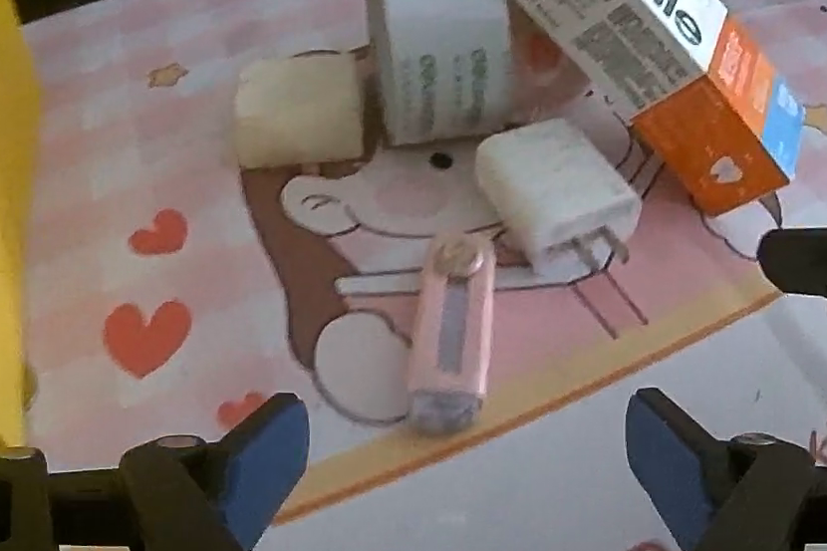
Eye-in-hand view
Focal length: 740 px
If both were moved onto an empty tray, which would take up less of its surface, the usmile toothpaste box at (642, 38) or the pink stick-shaped case at (452, 342)?
=> the pink stick-shaped case
Pushing the white plug adapter at (557, 194) from its right side in the image, would it travel toward the middle or the edge of the photo?
=> the middle
Suppose a sheet of paper hides the photo's right half. Would most of the white plug adapter at (557, 194) be hidden?
=> yes
